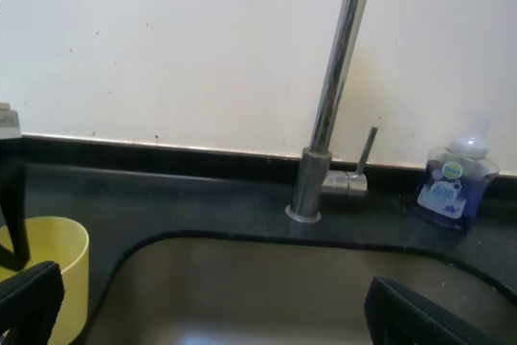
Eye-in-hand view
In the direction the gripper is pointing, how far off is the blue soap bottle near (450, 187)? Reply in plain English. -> The approach depth from the fingertips to the blue soap bottle near (450, 187) is about 28.3 centimetres.
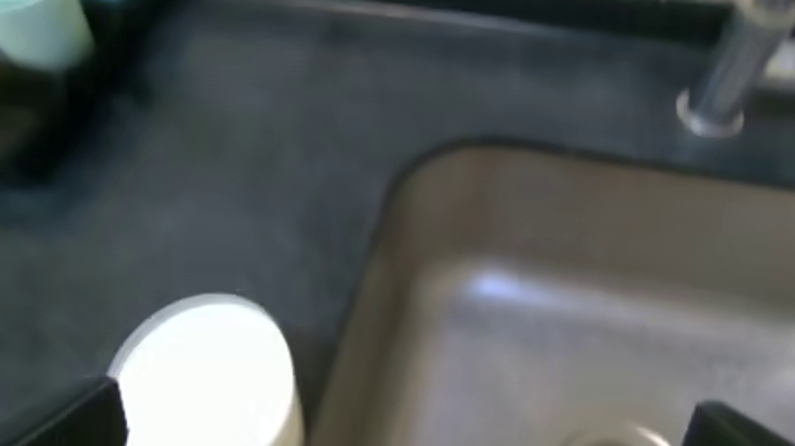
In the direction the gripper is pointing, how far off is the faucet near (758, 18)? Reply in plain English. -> The approach depth from the fingertips to the faucet near (758, 18) is about 30.2 centimetres.
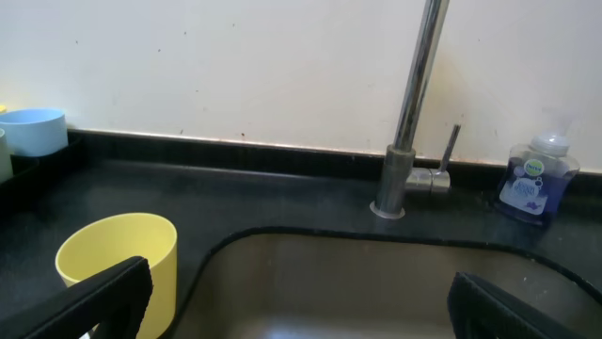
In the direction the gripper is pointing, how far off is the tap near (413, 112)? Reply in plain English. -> The approach depth from the fingertips to the tap near (413, 112) is about 28.0 centimetres.
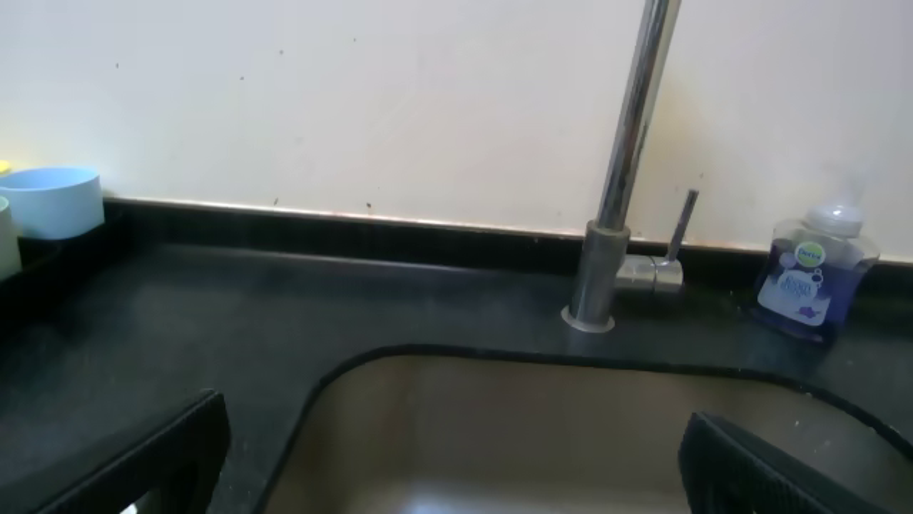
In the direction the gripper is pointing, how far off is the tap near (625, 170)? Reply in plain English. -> The approach depth from the fingertips to the tap near (625, 170) is about 28.0 centimetres.
